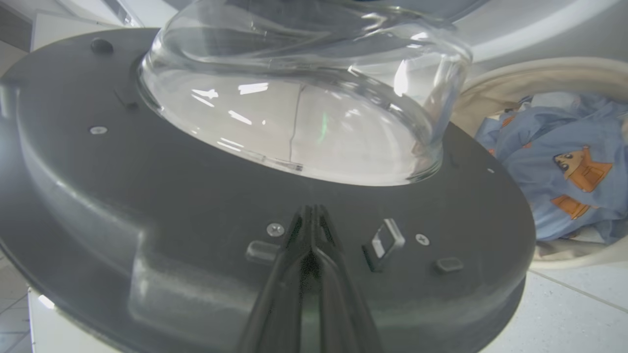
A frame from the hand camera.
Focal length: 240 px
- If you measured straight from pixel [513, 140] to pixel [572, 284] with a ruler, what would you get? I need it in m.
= 0.279
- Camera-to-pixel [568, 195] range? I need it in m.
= 0.272
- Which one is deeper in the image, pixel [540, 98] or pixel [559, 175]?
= pixel [540, 98]
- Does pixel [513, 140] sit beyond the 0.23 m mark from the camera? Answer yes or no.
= Yes.
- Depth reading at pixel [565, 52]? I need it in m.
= 0.255
